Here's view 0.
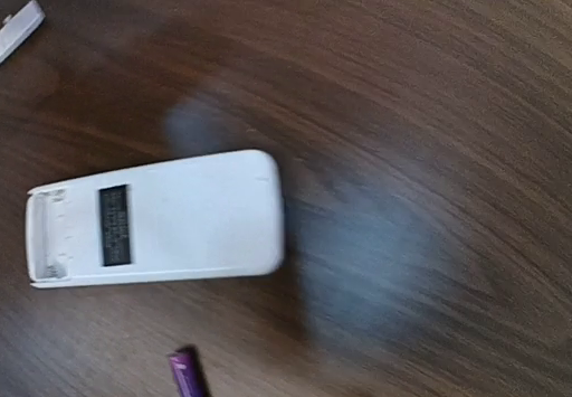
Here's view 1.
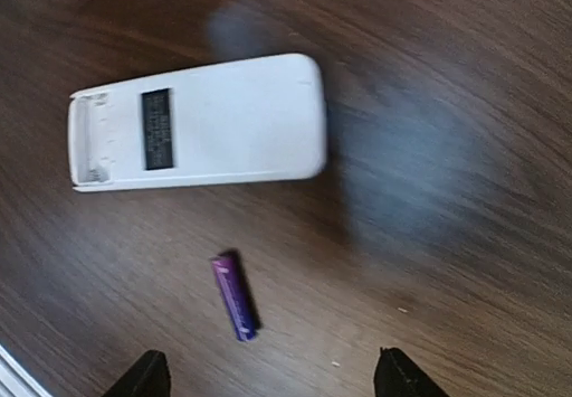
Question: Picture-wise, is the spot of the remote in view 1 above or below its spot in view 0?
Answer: Above.

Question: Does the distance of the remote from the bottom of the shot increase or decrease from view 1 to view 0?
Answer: Decrease.

